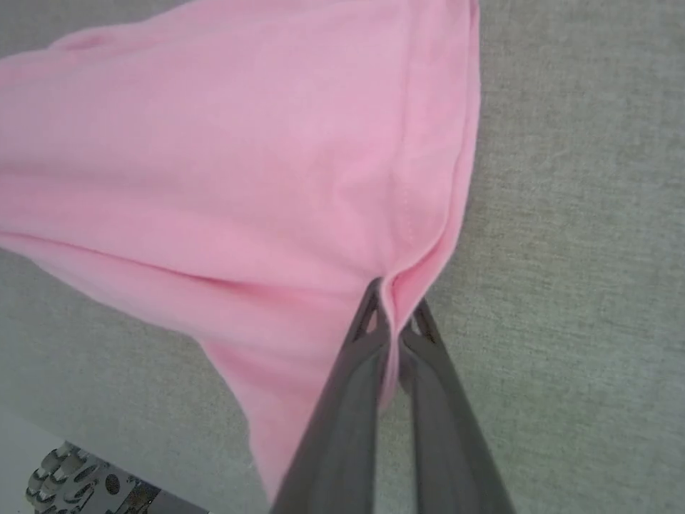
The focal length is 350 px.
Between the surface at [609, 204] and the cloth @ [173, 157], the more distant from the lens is the cloth @ [173, 157].
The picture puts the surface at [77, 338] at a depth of 18 centimeters.
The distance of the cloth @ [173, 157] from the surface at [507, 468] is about 16 centimeters.
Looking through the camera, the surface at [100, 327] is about 18 centimeters away.
